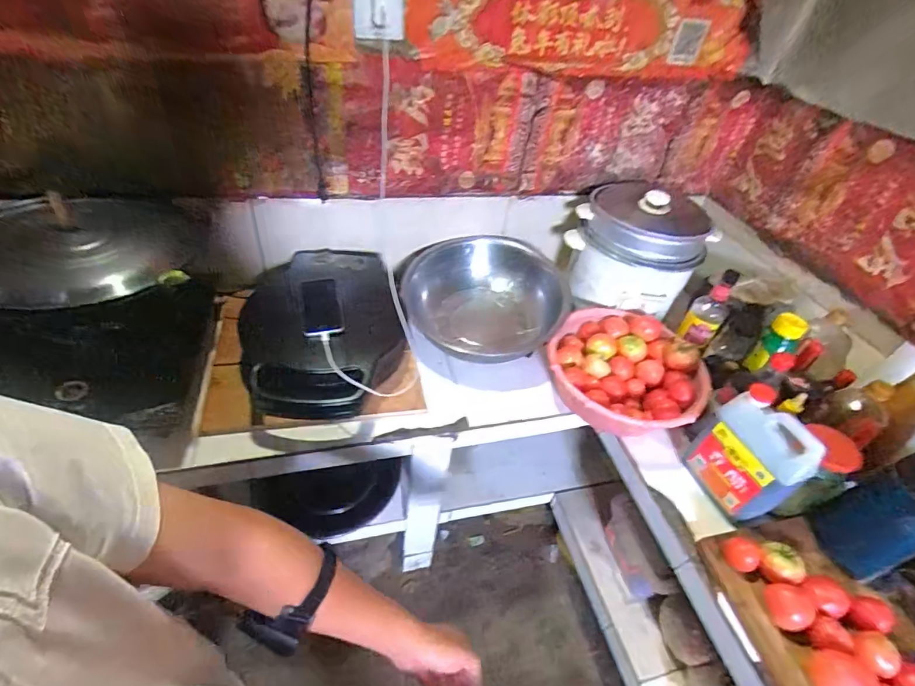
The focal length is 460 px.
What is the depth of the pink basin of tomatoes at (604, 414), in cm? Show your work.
Edge pixels: (548, 371), (708, 372)
True size ≈ 34.0 cm
Size in the image = √((708 − 548)² + (372 − 371)²) = 160 px
Depth = focal length × true size ÷ size in the image = 460 × 34.0 ÷ 160 = 97.8 cm
